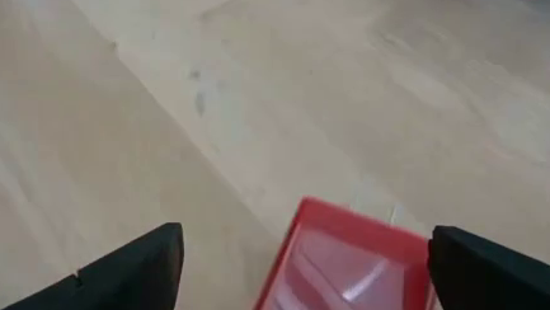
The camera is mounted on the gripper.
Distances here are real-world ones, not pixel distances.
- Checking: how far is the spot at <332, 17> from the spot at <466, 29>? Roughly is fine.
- about 72 millimeters
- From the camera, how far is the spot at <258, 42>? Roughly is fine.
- about 212 millimeters
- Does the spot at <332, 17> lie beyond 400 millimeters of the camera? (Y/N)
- N
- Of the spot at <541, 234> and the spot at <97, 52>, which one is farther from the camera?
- the spot at <97, 52>
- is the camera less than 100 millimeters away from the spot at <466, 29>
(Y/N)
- N
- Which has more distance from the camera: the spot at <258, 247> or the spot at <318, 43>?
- the spot at <318, 43>
